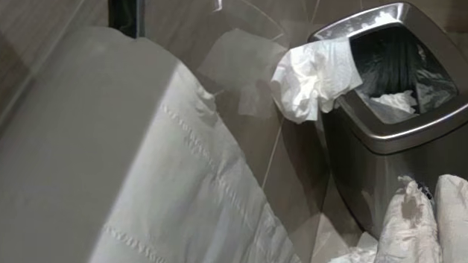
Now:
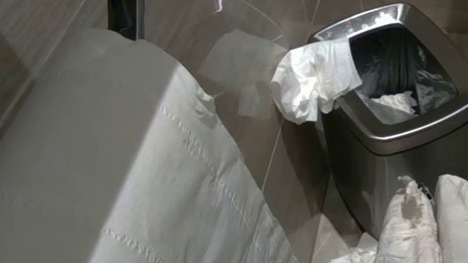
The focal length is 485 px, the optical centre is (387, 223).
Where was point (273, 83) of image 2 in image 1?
[273, 82]
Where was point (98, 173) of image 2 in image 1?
[99, 171]
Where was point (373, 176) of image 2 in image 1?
[373, 175]
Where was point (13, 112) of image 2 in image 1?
[12, 110]
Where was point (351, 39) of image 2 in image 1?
[351, 39]
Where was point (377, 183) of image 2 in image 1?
[377, 183]
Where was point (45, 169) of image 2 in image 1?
[45, 167]
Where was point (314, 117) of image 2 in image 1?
[314, 116]
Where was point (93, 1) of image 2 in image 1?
out of view
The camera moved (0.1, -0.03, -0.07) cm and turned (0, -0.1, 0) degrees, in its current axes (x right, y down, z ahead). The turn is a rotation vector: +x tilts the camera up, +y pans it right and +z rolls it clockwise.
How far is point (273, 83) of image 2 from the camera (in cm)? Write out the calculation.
Same point in image 1: (273, 82)
Lens distortion: small
Corrected for the turn = (273, 82) rotated by (0, 0.1, 0) degrees = (274, 82)
Disparity in x = 274 - 273 = 1 px, too small to triangulate
Depth ≈ 54.8 cm
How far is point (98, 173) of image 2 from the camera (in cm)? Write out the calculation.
Same point in image 1: (99, 171)
Lens distortion: small
Corrected for the turn = (99, 171) rotated by (0, 0.1, 0) degrees = (100, 171)
Disparity in x = 100 - 98 = 2 px, too small to triangulate
Depth ≈ 16.6 cm
